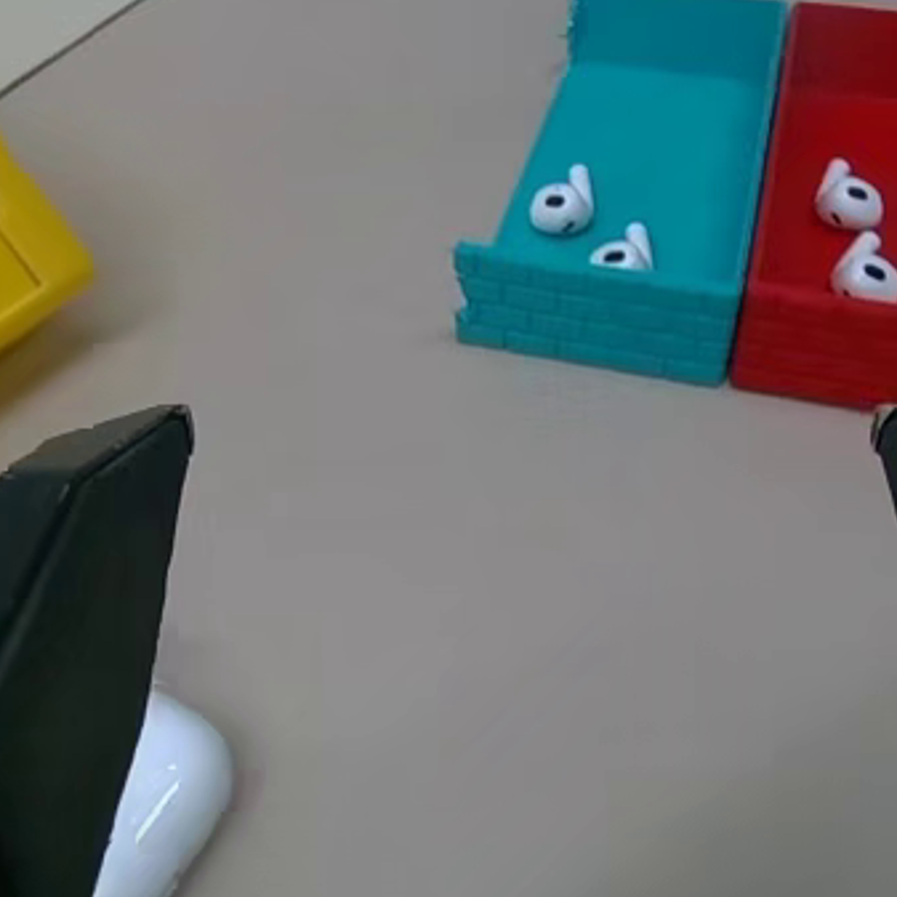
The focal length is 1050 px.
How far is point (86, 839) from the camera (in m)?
0.074
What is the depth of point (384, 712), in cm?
21.5
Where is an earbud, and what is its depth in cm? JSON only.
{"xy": [560, 211], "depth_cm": 30.1}
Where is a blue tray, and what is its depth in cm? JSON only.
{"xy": [666, 94], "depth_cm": 35.3}
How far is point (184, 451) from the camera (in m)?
0.096
